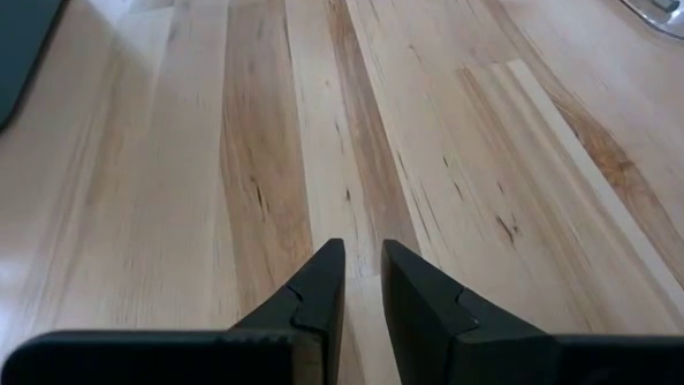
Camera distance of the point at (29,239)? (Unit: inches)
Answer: Approximately 7.1 inches
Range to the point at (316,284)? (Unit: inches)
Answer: Approximately 3.0 inches
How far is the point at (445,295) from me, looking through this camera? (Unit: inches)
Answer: Approximately 2.9 inches
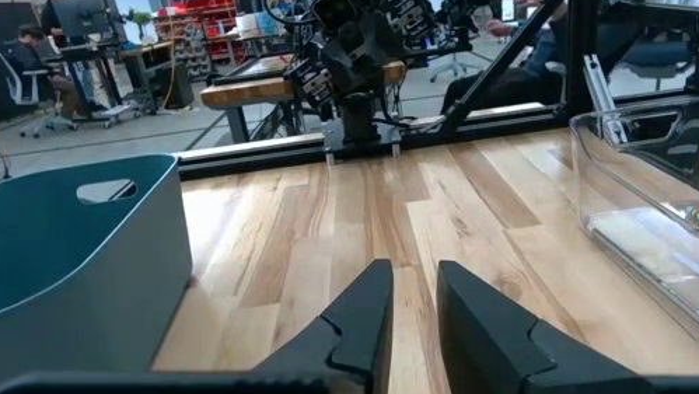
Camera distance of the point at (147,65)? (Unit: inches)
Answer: Approximately 208.3 inches
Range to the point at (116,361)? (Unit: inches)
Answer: Approximately 11.7 inches
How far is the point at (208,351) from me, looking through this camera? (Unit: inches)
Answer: Approximately 14.2 inches
